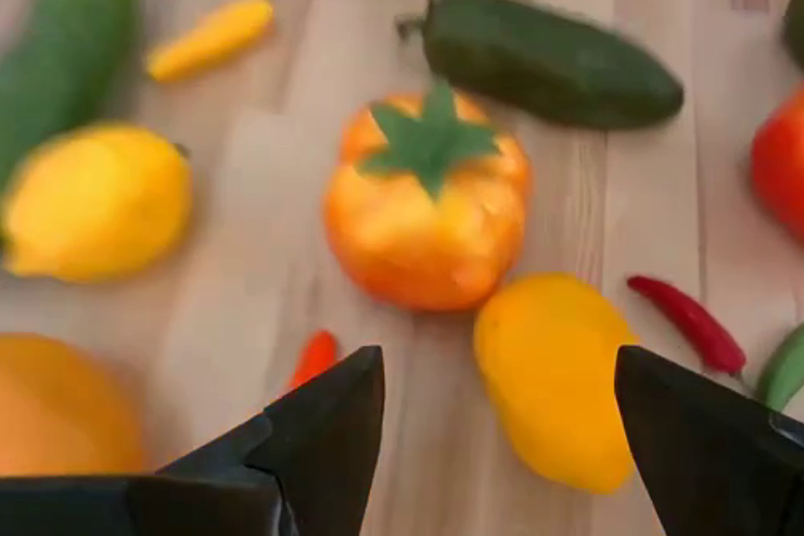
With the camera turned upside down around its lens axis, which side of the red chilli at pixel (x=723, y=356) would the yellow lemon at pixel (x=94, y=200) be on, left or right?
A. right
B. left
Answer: A. right
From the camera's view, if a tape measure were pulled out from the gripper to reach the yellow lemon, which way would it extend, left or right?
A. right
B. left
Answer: B. left
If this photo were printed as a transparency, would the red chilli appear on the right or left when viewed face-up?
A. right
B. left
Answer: A. right
